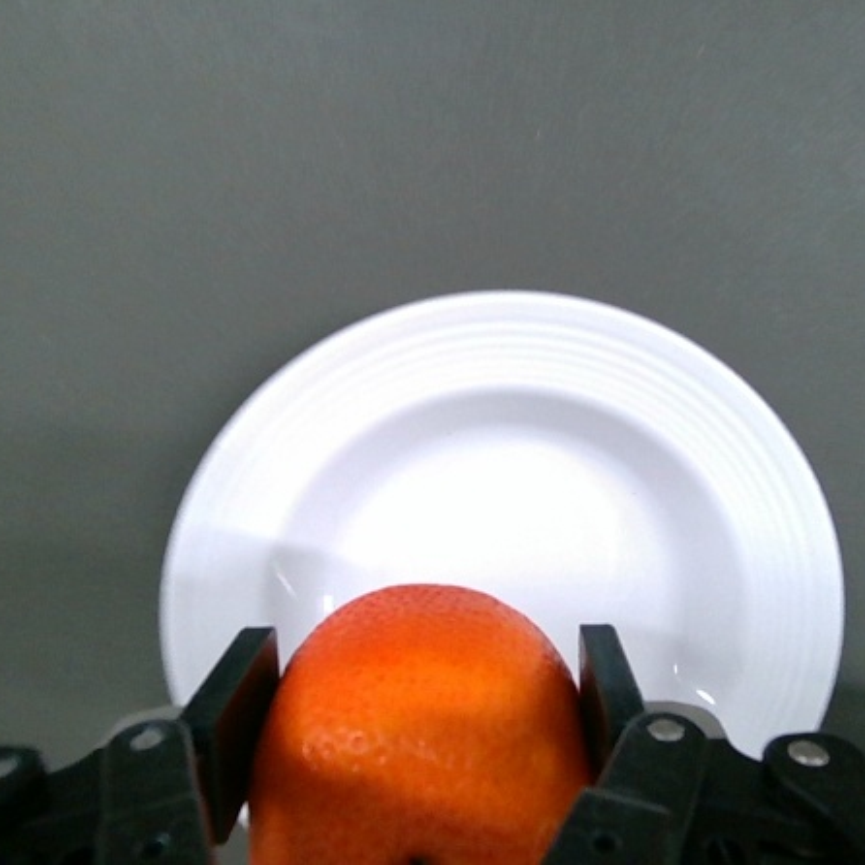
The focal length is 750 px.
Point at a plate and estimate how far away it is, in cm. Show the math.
Pixel: (538, 448)
Endpoints: (192, 482), (837, 541)
Apparent span = √((837 − 192)² + (541 − 482)²) = 648 px
True span ≈ 20.8 cm
Distance from the camera = focal length × true span / apparent span = 750 × 20.8 / 648 = 24.1 cm
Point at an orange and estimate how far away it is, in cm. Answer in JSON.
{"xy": [421, 739], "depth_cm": 11.8}
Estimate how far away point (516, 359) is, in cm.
23.6
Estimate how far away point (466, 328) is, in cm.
23.2
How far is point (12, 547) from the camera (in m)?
0.270
